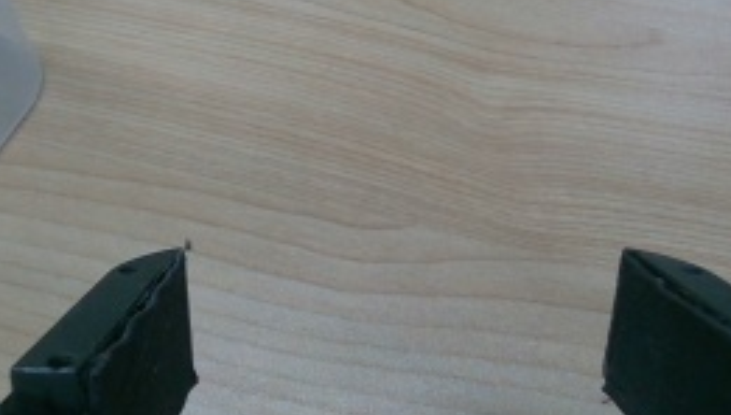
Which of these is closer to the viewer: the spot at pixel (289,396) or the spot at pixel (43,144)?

Between the spot at pixel (289,396) and the spot at pixel (43,144), the lens is nearest to the spot at pixel (289,396).

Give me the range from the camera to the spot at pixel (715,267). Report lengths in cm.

In camera coordinates, the spot at pixel (715,267) has a depth of 15.4 cm.

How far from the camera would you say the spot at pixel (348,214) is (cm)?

The z-distance from the camera to the spot at pixel (348,214) is 16.0 cm.

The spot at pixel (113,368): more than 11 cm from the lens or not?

Nope.

